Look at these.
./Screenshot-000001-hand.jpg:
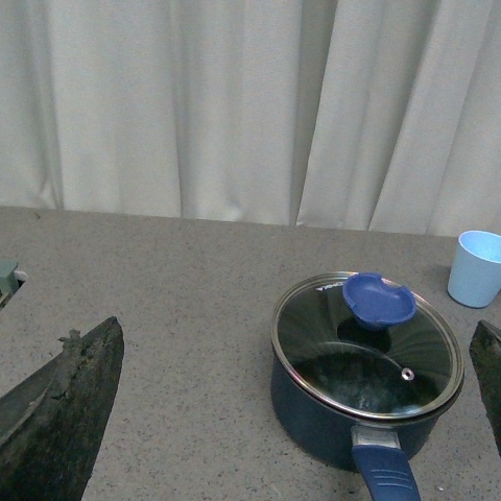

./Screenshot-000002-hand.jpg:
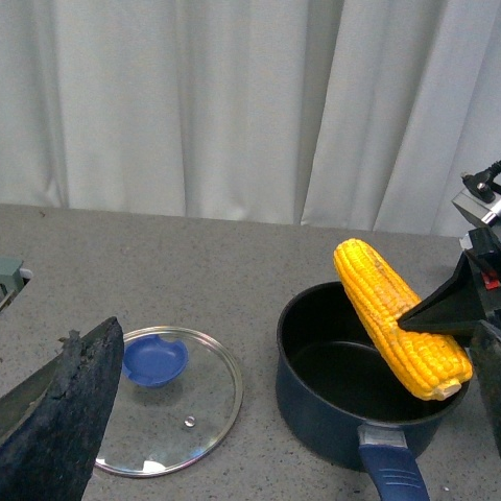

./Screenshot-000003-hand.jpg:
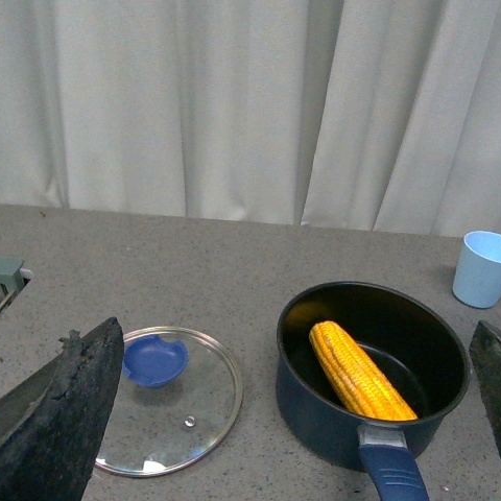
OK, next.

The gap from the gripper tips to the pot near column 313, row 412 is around twenty-six centimetres.
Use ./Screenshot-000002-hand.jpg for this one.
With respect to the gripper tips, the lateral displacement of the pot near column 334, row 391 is seven centimetres right.
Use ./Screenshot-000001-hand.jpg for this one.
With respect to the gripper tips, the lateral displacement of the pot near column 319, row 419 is four centimetres right.
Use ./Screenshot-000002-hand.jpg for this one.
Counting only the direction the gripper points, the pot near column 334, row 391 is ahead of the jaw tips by twenty-two centimetres.
